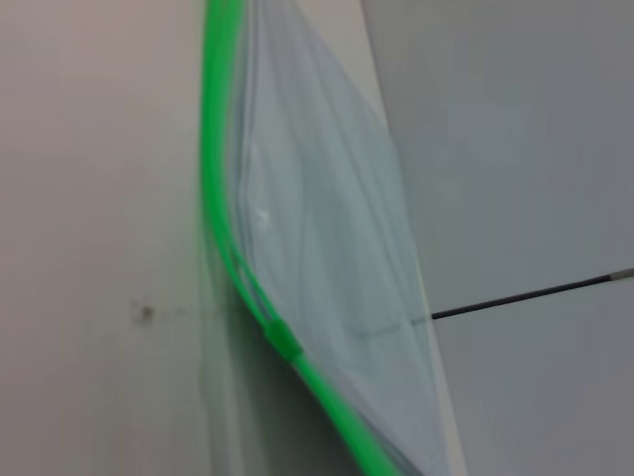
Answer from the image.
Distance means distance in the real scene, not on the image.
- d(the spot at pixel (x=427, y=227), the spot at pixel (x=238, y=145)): 25 cm
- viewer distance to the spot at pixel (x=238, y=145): 24 cm
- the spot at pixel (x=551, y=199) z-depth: 42 cm
